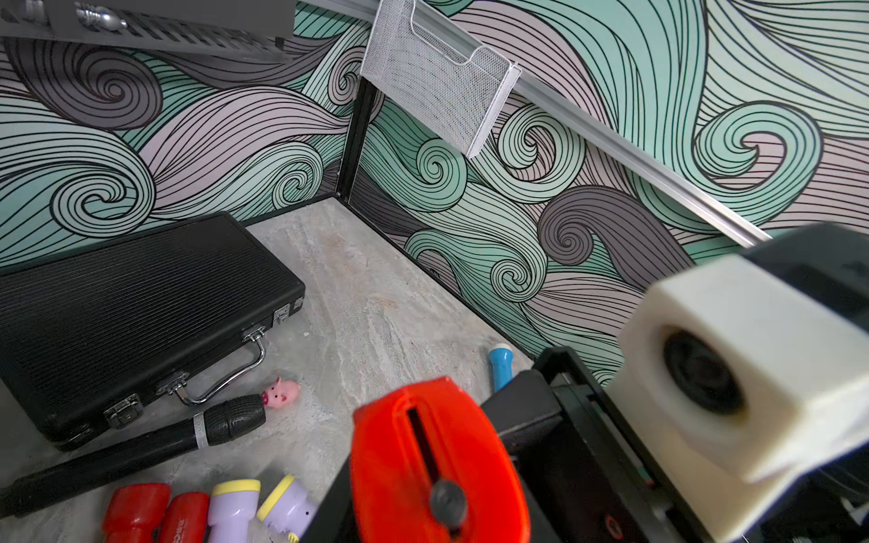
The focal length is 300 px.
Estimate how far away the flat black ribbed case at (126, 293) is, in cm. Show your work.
Actual size: about 21.0 cm
Opposite edges: (94, 245), (184, 379)
Size in the image = sqrt((184 - 94)^2 + (379 - 245)^2) = 161 px
Depth = focal length * actual size / size in the image = 300 * 21.0 / 161 = 39.1 cm
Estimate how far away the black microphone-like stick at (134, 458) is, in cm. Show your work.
Actual size: about 3.3 cm
Opposite edges: (127, 440), (139, 471)
Size in the image = sqrt((139 - 127)^2 + (471 - 440)^2) = 33 px
Depth = focal length * actual size / size in the image = 300 * 3.3 / 33 = 30.0 cm
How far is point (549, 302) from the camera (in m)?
0.704
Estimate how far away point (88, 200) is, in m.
0.409
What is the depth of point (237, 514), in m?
0.311
